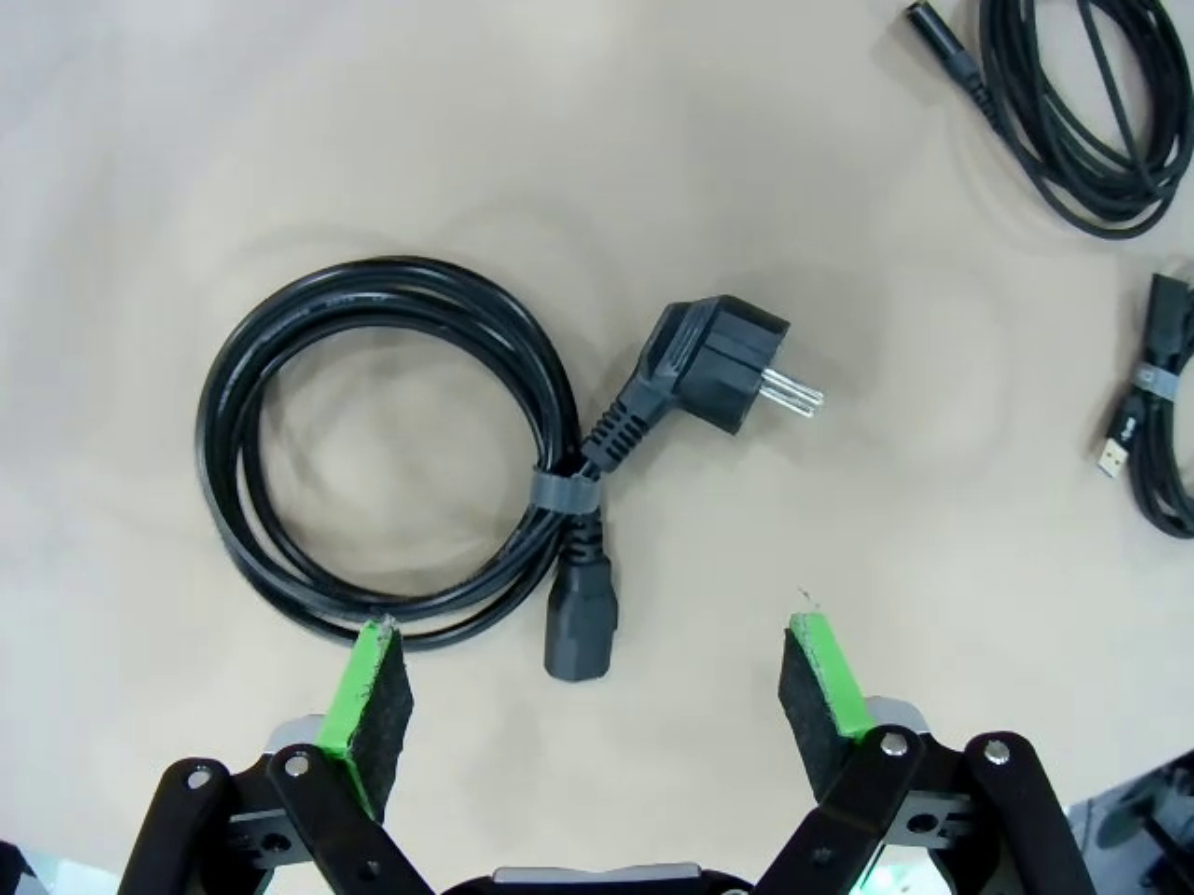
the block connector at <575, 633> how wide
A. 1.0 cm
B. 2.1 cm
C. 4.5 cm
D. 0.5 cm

B. 2.1 cm

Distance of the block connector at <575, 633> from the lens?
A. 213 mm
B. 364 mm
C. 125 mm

A. 213 mm

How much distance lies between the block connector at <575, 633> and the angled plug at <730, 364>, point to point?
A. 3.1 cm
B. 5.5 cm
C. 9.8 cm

C. 9.8 cm

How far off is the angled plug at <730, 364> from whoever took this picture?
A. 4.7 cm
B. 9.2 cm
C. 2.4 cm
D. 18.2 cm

D. 18.2 cm

